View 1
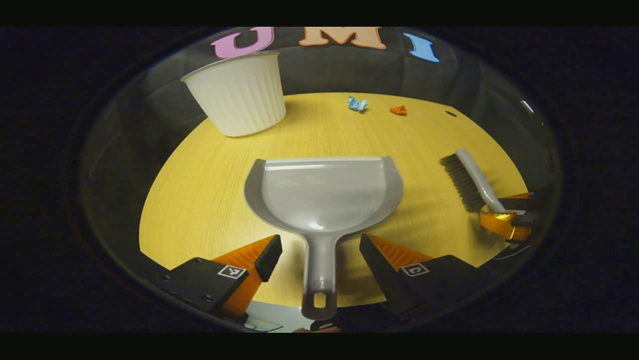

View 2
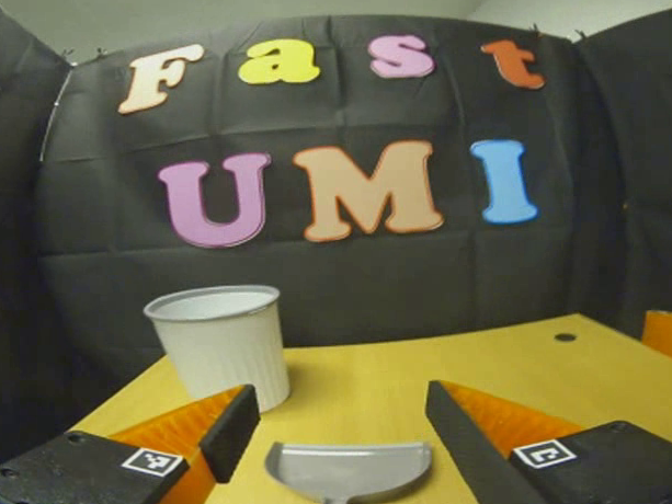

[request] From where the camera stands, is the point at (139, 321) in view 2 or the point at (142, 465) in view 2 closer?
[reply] The point at (142, 465) in view 2
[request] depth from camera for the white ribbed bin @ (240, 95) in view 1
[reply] 19.3 centimetres
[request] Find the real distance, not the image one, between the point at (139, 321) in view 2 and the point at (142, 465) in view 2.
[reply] 79.4 centimetres
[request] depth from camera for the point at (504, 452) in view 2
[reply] 7.4 centimetres
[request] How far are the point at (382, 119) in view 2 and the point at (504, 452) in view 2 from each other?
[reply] 70.7 centimetres
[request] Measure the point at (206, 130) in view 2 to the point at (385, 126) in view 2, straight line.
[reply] 37.5 centimetres
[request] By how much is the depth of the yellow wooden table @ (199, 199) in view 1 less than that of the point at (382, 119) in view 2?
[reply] 49.2 centimetres
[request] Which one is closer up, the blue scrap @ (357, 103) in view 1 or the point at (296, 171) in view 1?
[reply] The point at (296, 171) in view 1
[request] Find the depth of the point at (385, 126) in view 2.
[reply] 67.4 centimetres
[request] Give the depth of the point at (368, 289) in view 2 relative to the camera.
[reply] 71.5 centimetres
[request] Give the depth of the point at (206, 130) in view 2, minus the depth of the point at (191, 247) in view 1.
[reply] 53.3 centimetres
